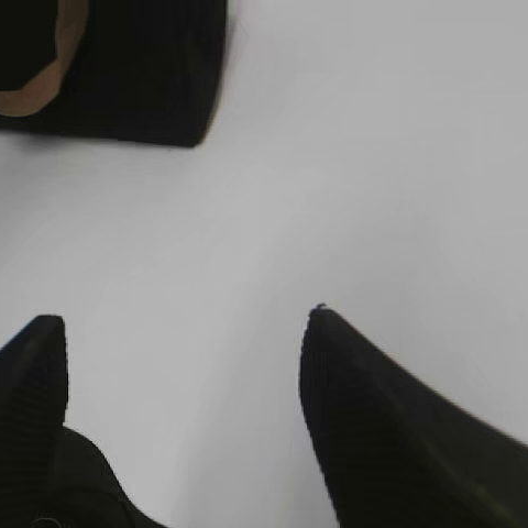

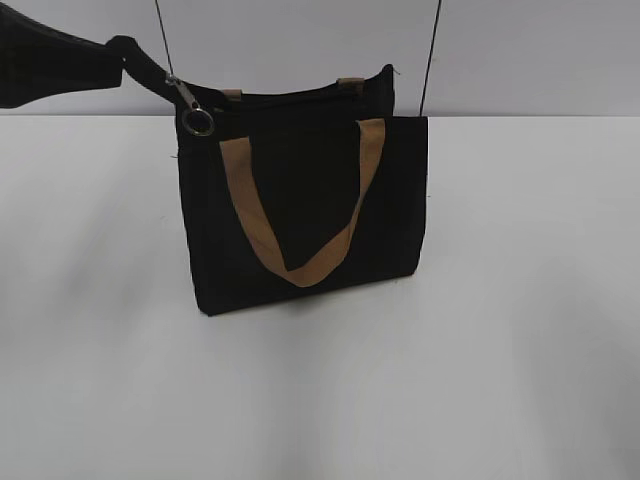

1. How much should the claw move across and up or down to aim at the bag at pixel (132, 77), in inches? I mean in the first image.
I'd say 1.2in left and 0.9in up.
